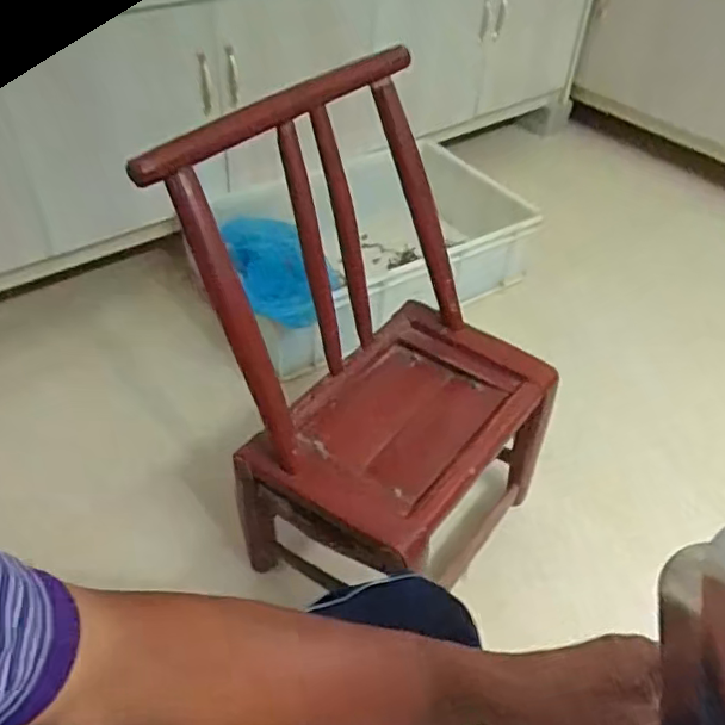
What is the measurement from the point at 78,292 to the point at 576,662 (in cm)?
141.8

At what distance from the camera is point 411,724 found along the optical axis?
40.9cm

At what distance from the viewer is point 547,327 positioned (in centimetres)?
152.9

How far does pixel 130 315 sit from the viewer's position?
1.513 meters

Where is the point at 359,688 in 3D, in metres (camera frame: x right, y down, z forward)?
(-0.002, 0.197, 0.403)

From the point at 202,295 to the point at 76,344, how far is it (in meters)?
0.294

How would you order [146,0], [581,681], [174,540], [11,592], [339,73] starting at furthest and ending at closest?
[146,0], [174,540], [339,73], [581,681], [11,592]

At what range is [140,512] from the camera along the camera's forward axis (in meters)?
1.208

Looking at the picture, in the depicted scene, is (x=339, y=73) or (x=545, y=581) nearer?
(x=339, y=73)

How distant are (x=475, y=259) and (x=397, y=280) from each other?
21.6 cm

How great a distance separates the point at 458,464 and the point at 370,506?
12.4 centimetres

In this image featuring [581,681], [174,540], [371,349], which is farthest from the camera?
[174,540]

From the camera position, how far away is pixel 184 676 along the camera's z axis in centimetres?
38.8

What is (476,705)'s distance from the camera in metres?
0.401

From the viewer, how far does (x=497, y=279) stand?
4.961 feet

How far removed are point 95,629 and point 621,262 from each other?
1.496 meters

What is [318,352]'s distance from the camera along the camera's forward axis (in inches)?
51.39

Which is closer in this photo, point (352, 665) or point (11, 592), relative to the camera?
point (11, 592)

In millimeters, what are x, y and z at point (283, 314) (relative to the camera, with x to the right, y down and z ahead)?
(-142, -86, 1197)

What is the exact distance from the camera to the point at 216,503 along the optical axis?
3.758ft

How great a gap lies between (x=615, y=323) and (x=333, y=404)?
862 mm

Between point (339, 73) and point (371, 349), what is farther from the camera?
point (371, 349)

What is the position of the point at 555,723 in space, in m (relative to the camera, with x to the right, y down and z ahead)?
(0.113, 0.212, 0.393)
